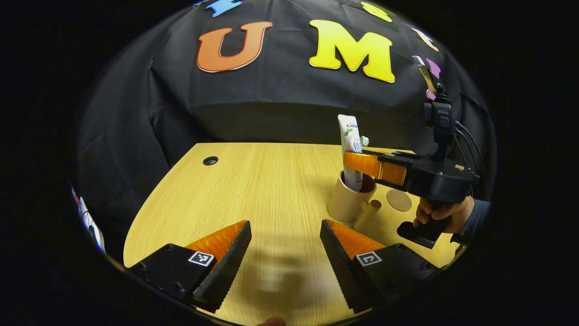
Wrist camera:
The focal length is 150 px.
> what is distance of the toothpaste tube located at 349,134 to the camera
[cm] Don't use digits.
twenty-two centimetres
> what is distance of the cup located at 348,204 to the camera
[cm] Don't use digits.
twenty-four centimetres
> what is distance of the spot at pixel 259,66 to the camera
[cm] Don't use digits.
thirty-nine centimetres
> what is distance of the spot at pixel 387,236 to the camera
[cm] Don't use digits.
twenty-three centimetres
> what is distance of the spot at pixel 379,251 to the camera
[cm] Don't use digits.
seven centimetres
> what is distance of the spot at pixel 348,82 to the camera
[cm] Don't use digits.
forty-three centimetres
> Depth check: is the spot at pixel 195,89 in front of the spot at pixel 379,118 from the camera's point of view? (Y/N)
Y
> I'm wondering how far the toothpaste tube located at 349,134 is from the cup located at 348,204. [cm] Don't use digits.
fourteen centimetres
